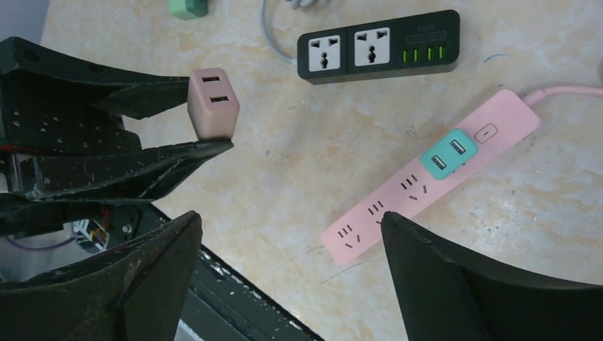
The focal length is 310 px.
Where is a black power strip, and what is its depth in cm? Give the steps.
Position in the image: (402, 46)
Opposite edges: (297, 57), (459, 39)
Apparent size = sqrt((459 - 297)^2 + (57 - 39)^2) = 163 px
Actual size ≈ 15.6 cm
Depth = focal length * actual size / apparent size = 310 * 15.6 / 163 = 29.7 cm
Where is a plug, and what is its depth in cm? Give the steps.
Position in the image: (214, 106)
Opposite edges: (213, 68), (213, 137)
Apparent size = 137 - 68 = 69 px
Actual size ≈ 4.9 cm
Depth = focal length * actual size / apparent size = 310 * 4.9 / 69 = 22.0 cm
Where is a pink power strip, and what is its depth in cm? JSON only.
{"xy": [503, 121], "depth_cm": 26.4}
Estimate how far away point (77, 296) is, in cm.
6.3
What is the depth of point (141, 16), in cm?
45.6
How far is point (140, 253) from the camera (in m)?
0.090
